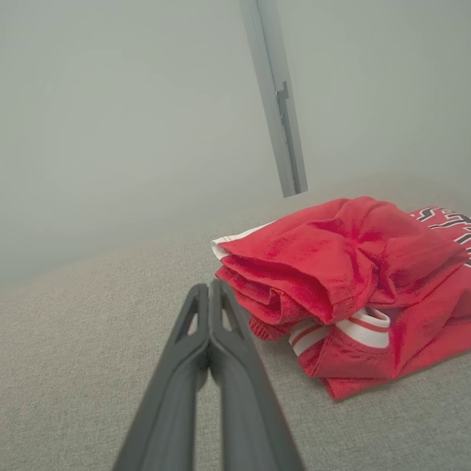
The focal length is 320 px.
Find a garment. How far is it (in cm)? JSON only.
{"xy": [377, 290], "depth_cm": 22.7}
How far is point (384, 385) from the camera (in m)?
0.211
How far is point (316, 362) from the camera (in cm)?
21.2
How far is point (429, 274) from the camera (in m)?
0.234
